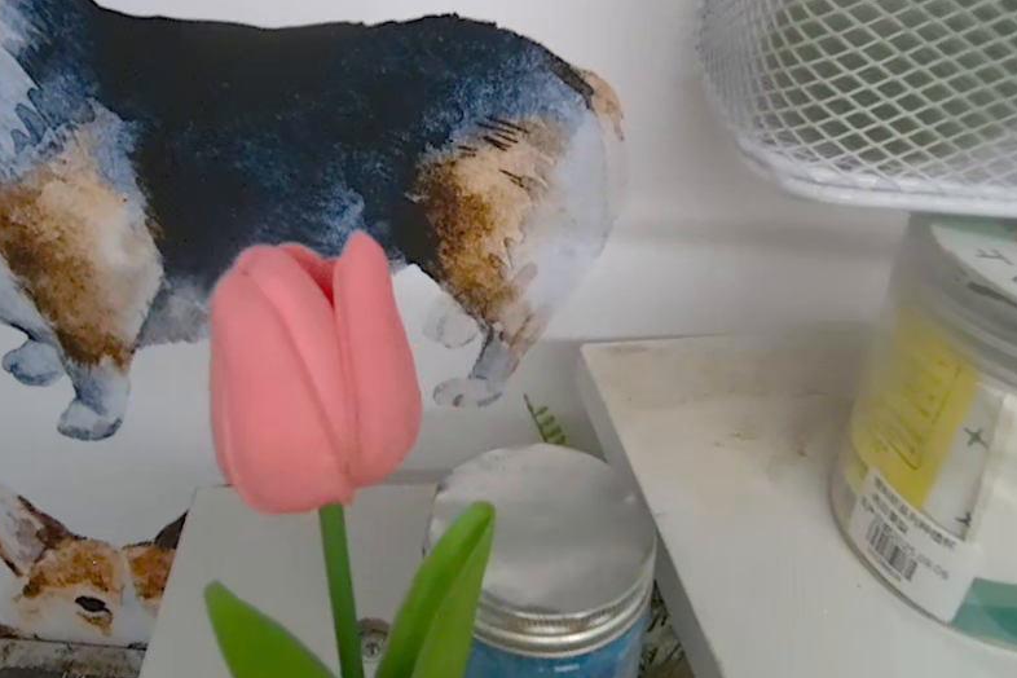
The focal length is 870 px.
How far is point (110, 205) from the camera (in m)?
0.38
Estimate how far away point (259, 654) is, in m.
0.14
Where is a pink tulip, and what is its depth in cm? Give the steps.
Location: (316, 403)
Edges: (211, 388), (412, 361)
Apparent size = sqrt((412 - 211)^2 + (388 - 361)^2) = 203 px
Physical size: about 3.4 cm
Distance = focal length * physical size / apparent size = 870 * 3.4 / 203 = 14.6 cm
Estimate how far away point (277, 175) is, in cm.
36.7
